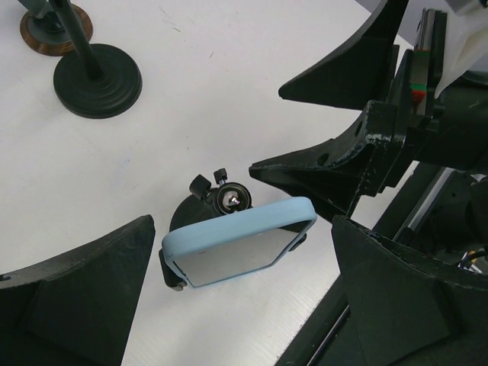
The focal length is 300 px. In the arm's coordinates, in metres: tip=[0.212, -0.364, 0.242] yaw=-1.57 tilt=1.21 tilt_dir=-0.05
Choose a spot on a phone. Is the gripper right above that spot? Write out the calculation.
Phone: at (212, 251)
Spot straight below the gripper: (242, 222)
Gap right in the image ≈ -0.015 m
Gap up in the image ≈ -0.014 m
Image right, in the arm's axes = (cos(yaw), sin(yaw)) = (cos(-1.57), sin(-1.57)) = (0.001, -1.000)
Image up, in the arm's axes = (-sin(yaw), cos(yaw)) = (1.000, 0.001)
Move = gap right × image right + gap up × image up = -0.015 × (0.001, -1.000) + (-0.014) × (1.000, 0.001) = (-0.014, 0.015) m
New position = tip + move = (0.212, -0.364) + (-0.014, 0.015) = (0.198, -0.349) m
Length of the move = √((-0.014)² + 0.015²) = 0.021 m
Lined up (within 0.02 m)? 0.021 ≥ 0.02, so no
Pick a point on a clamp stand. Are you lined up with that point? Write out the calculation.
Clamp stand: at (97, 78)
Spot straight below the gripper: (242, 222)
Gap right in the image ≈ -0.167 m
Gap up in the image ≈ 0.231 m
Image right, in the arm's axes = (cos(yaw), sin(yaw)) = (cos(-1.57), sin(-1.57)) = (0.001, -1.000)
Image up, in the arm's axes = (-sin(yaw), cos(yaw)) = (1.000, 0.001)
Move = gap right × image right + gap up × image up = -0.167 × (0.001, -1.000) + 0.231 × (1.000, 0.001) = (0.231, 0.167) m
New position = tip + move = (0.212, -0.364) + (0.231, 0.167) = (0.443, -0.197) m
Length of the move = √(0.231² + 0.167²) = 0.285 m
Lined up (within 0.02 m)? 0.285 ≥ 0.02, so no
